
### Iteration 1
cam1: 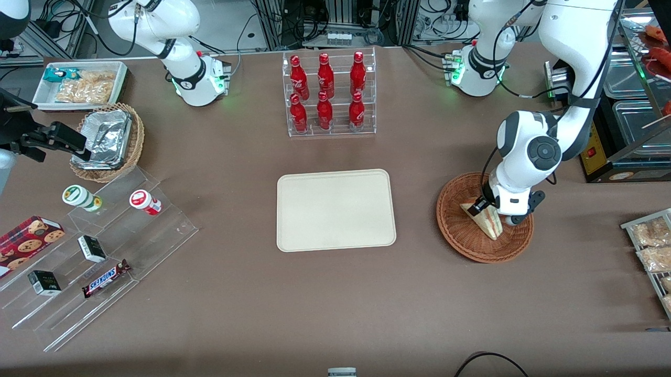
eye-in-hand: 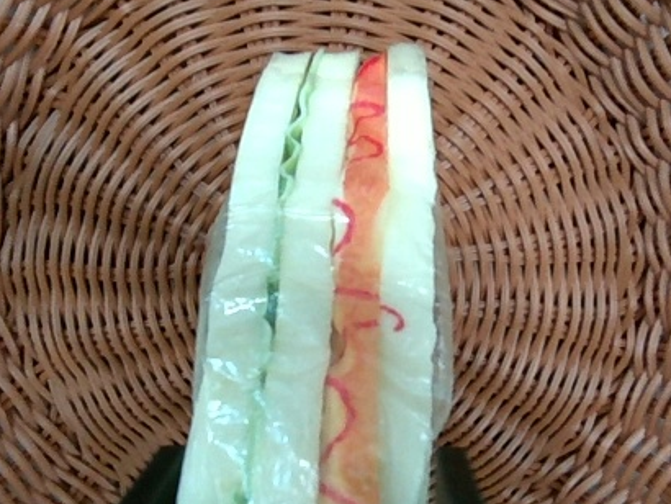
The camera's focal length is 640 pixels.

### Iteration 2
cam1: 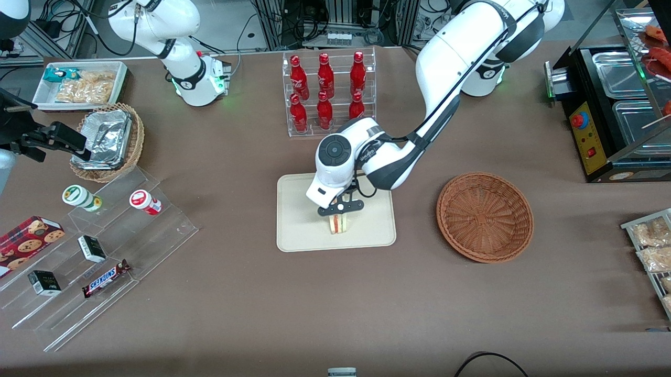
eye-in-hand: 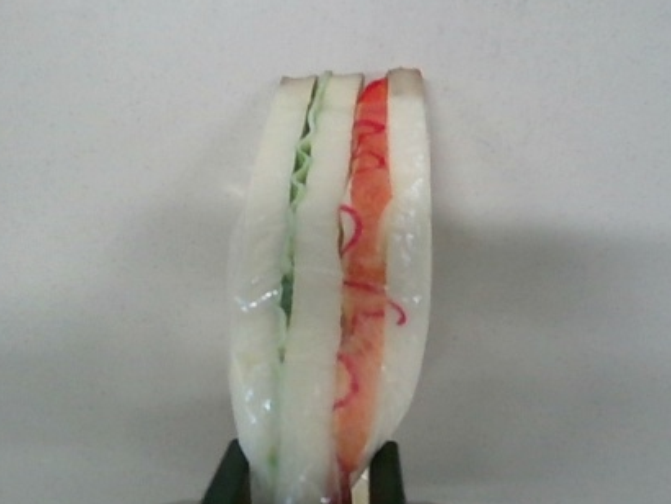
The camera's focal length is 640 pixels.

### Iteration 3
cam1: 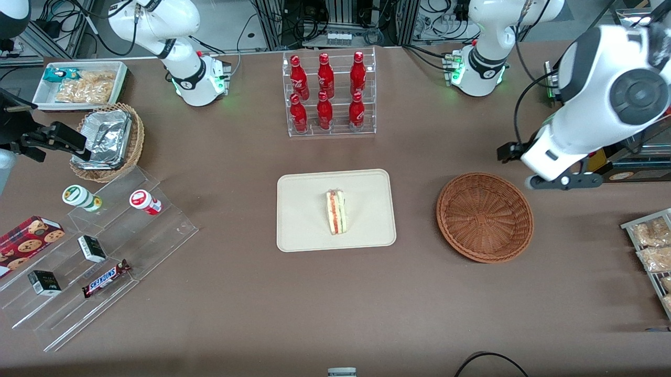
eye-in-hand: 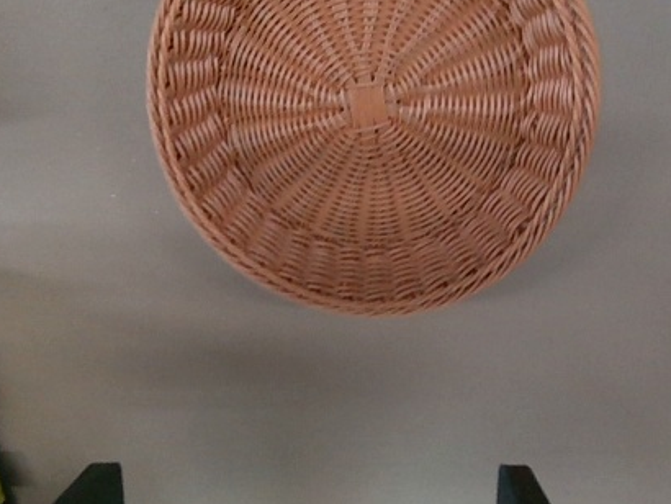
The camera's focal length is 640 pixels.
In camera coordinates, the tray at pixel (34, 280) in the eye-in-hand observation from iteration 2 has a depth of 229 millimetres.
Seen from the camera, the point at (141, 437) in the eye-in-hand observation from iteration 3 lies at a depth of 603 millimetres.
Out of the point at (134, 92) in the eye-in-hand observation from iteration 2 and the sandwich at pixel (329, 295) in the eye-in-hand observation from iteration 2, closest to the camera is the sandwich at pixel (329, 295) in the eye-in-hand observation from iteration 2.
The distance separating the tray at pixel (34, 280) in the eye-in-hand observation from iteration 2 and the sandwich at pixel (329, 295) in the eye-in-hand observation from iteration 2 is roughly 130 millimetres.
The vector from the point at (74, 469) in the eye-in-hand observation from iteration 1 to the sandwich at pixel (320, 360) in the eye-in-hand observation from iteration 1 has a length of 150 millimetres.
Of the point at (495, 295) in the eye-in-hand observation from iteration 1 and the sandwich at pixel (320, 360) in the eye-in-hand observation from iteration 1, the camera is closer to the sandwich at pixel (320, 360) in the eye-in-hand observation from iteration 1.
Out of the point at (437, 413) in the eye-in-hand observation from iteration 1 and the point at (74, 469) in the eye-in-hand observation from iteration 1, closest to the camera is the point at (437, 413) in the eye-in-hand observation from iteration 1.
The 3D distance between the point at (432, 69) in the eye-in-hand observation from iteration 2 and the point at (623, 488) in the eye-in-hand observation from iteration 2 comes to 178 millimetres.
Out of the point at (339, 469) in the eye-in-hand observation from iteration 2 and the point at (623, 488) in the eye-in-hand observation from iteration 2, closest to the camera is the point at (339, 469) in the eye-in-hand observation from iteration 2.
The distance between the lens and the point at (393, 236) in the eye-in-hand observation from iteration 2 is 160 millimetres.
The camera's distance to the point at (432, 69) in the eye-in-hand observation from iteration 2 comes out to 209 millimetres.
